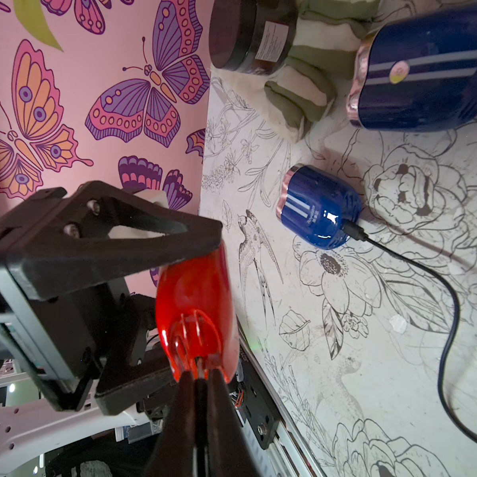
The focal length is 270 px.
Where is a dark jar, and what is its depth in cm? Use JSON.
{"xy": [253, 27], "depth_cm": 23.5}
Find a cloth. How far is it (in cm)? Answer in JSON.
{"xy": [292, 96], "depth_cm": 25.1}
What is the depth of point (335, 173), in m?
0.230
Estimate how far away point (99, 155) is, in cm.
53.0
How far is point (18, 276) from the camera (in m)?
0.095
